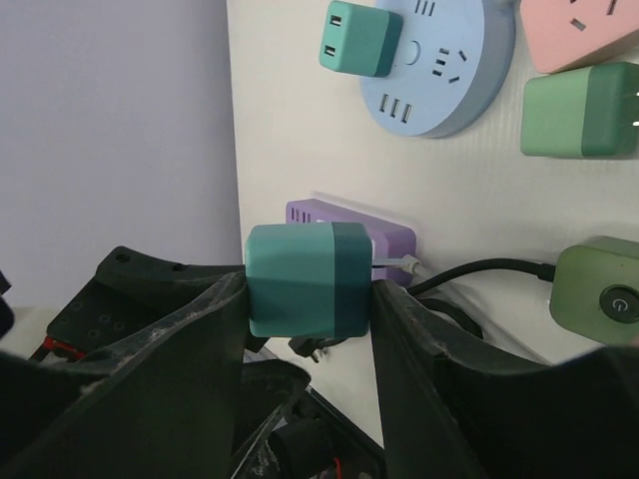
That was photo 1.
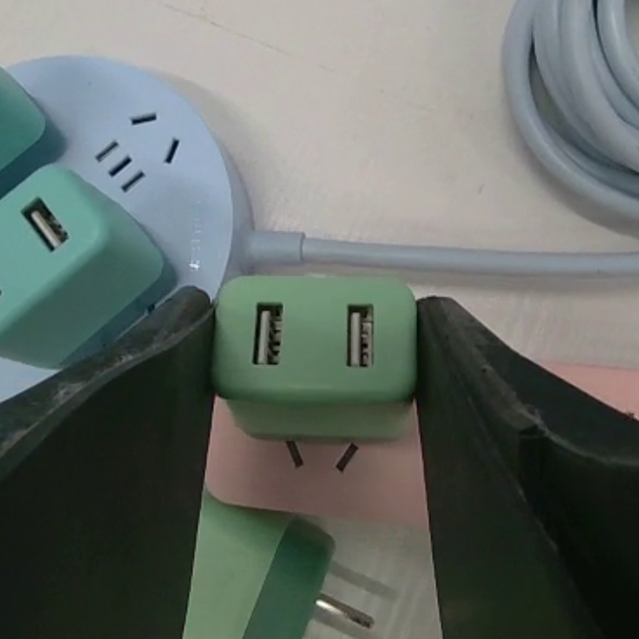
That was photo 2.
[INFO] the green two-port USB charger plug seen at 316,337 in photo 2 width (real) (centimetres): 3.8
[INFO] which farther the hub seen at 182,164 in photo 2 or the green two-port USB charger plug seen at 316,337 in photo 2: hub
